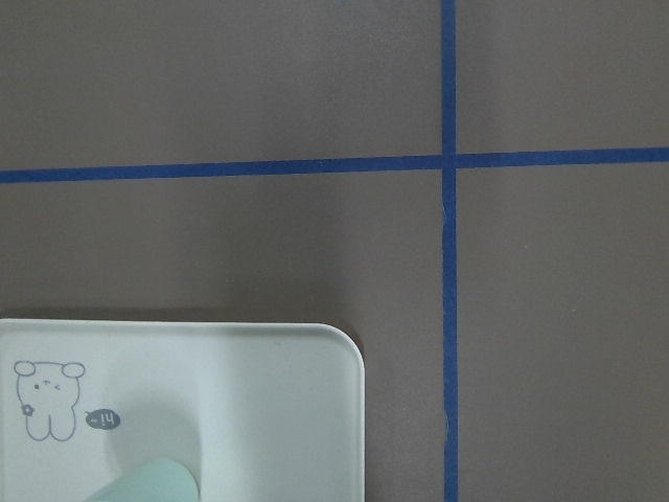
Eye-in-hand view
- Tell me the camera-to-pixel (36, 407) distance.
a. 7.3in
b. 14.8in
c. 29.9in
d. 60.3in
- b. 14.8in
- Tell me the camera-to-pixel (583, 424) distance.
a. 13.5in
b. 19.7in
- a. 13.5in
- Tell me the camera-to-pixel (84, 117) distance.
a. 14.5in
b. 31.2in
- a. 14.5in
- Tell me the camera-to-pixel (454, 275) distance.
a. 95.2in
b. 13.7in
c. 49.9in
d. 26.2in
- b. 13.7in
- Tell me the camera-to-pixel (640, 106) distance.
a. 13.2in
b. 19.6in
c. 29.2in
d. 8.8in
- a. 13.2in
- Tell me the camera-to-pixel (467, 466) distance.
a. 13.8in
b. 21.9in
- a. 13.8in
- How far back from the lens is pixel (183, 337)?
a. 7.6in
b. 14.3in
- b. 14.3in
